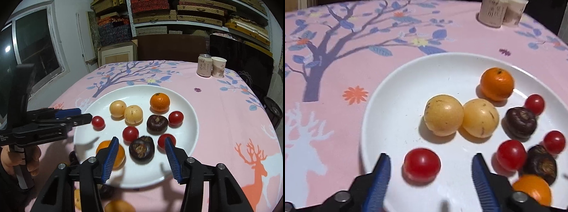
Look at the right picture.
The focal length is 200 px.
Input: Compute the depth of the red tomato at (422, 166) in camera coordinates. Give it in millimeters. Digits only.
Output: 158
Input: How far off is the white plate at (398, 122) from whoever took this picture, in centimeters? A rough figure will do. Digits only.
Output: 21
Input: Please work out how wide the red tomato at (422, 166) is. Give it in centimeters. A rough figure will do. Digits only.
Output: 3
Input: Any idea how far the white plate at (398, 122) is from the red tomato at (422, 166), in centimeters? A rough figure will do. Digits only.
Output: 7
